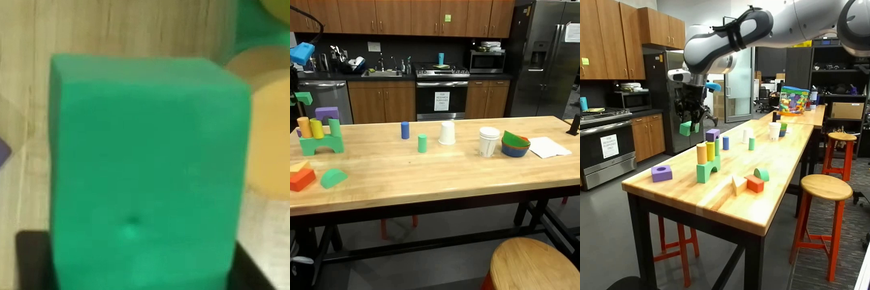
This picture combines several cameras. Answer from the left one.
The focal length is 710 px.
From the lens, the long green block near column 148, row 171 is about 146 mm away.
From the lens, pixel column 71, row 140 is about 142 mm away.
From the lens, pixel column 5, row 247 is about 397 mm away.
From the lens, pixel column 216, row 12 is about 366 mm away.
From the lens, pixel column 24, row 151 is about 384 mm away.
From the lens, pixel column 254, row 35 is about 290 mm away.
